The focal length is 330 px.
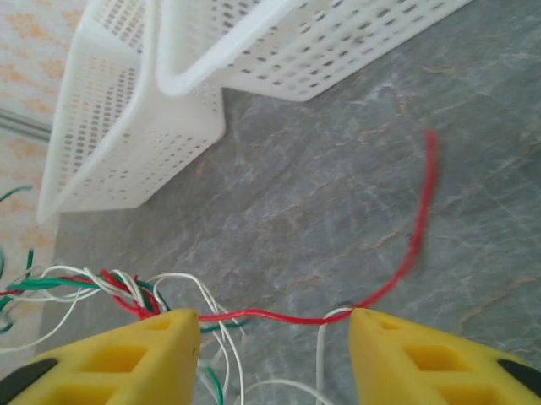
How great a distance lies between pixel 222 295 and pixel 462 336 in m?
0.182

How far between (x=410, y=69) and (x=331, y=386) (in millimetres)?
197

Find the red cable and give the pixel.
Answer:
(418,227)

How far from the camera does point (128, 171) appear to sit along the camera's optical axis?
0.327 metres

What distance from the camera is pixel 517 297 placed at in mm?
141

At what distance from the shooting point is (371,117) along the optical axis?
215 mm

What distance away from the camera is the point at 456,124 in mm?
176

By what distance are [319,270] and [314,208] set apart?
0.043 meters

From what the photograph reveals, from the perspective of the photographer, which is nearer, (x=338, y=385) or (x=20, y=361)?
(x=338, y=385)

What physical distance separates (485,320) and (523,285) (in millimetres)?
22

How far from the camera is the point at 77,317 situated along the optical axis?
50.9cm

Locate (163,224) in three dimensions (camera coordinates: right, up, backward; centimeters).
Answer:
(-12.8, -2.8, -38.2)

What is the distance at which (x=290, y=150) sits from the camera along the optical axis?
0.859ft

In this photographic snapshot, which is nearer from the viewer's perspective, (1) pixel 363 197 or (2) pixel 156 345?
(2) pixel 156 345

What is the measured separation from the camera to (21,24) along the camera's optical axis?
21.81 inches

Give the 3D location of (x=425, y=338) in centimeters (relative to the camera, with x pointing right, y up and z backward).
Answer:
(3.3, -3.0, -7.2)

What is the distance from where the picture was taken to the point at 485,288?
15.0 centimetres

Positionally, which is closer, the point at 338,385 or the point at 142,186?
the point at 338,385
